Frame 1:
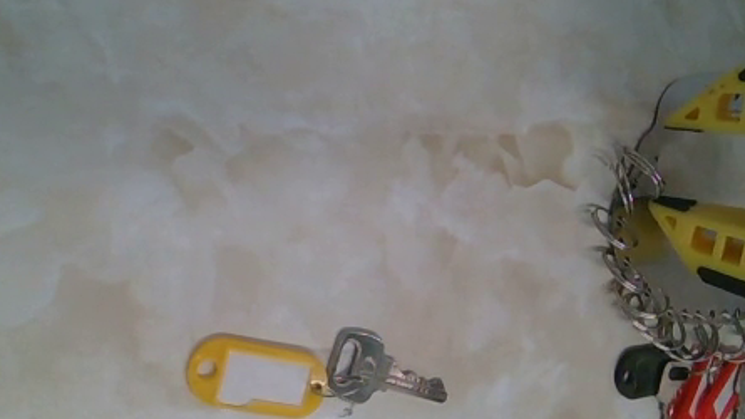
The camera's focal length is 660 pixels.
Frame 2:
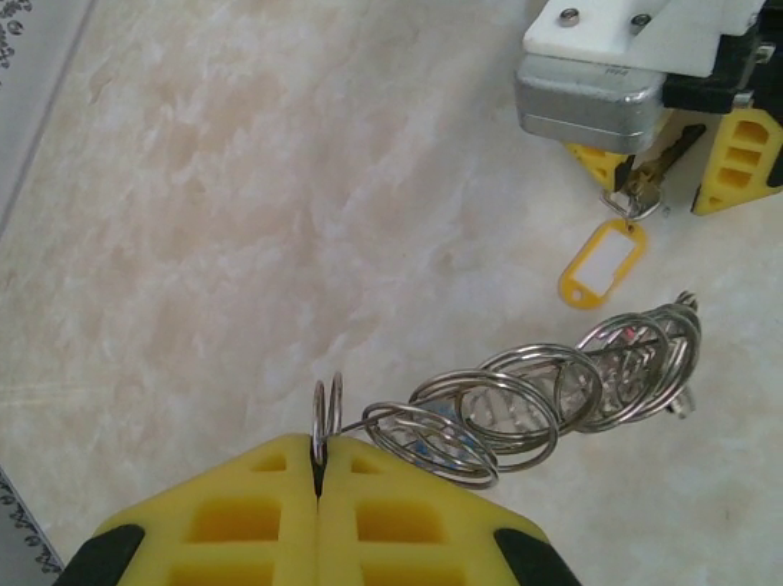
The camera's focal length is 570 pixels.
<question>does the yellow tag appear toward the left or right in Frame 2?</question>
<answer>right</answer>
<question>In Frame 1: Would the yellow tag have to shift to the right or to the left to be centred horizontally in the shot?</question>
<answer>right</answer>
